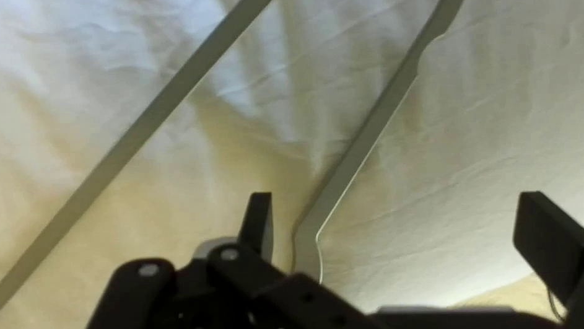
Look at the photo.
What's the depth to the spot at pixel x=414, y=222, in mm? 227 millimeters.
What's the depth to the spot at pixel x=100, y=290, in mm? 245 millimeters.
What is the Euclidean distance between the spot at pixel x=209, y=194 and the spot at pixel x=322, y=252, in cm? 6.5 centimeters.
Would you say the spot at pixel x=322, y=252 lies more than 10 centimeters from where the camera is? Yes.
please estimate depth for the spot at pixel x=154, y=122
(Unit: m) 0.210 meters.
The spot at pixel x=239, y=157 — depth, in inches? 8.4 inches.
